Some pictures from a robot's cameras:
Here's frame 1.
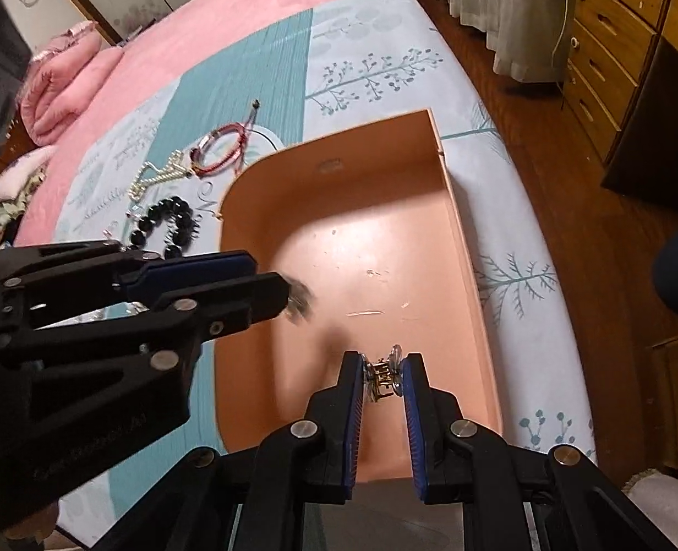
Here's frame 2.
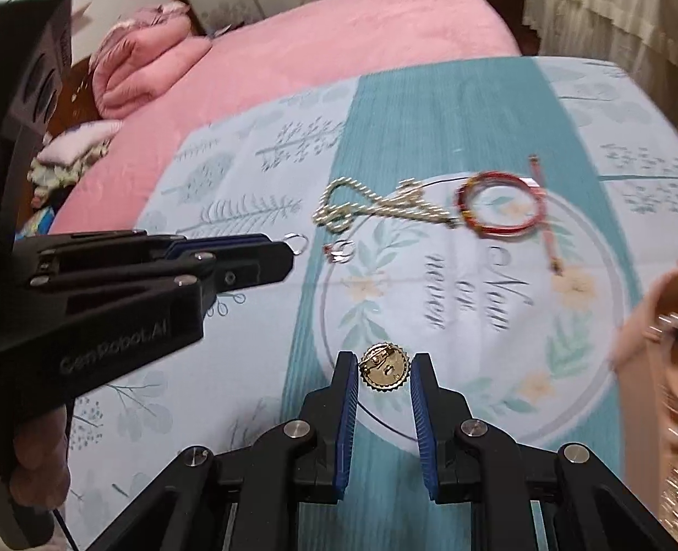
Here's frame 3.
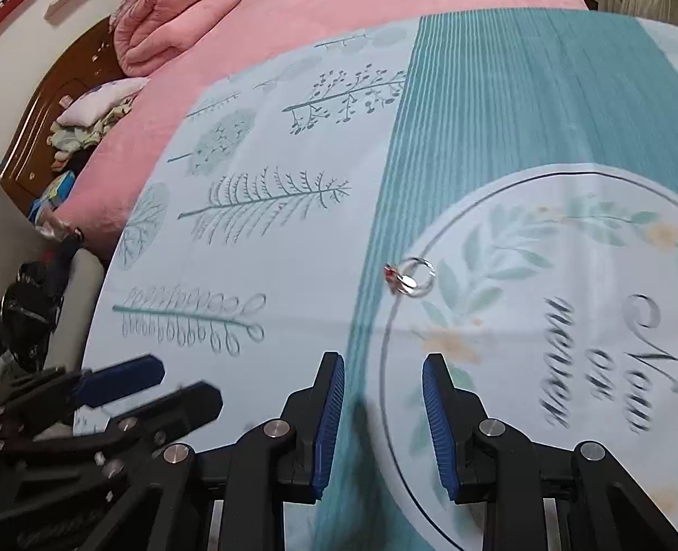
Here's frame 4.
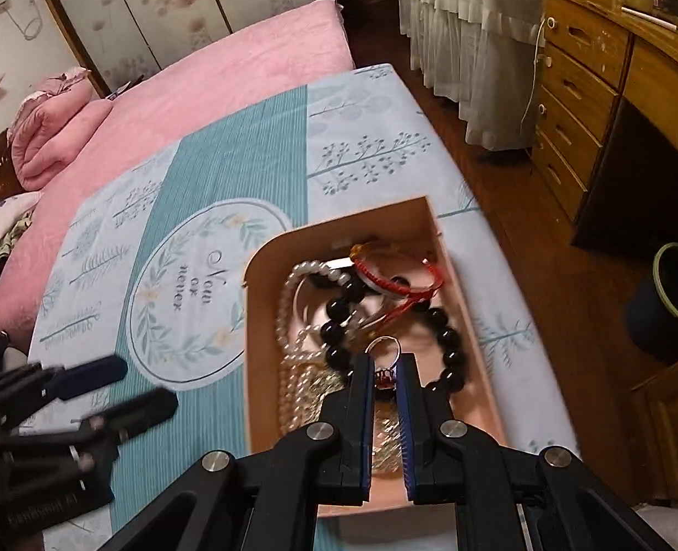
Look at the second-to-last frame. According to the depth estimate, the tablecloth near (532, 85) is 17.2 cm from the camera.
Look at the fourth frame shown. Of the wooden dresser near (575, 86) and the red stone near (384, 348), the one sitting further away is the wooden dresser.
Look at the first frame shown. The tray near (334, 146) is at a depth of 19.1 cm.
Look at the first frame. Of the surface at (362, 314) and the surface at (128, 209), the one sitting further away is the surface at (128, 209).
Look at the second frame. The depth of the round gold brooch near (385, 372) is 12.4 cm.
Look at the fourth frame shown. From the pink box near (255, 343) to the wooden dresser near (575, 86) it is 92.0 cm.
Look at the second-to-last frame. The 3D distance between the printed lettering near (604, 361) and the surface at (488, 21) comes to 30.2 cm.
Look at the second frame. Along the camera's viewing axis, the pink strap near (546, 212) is 20.5 cm out.
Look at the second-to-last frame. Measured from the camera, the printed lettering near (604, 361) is 10.1 cm away.
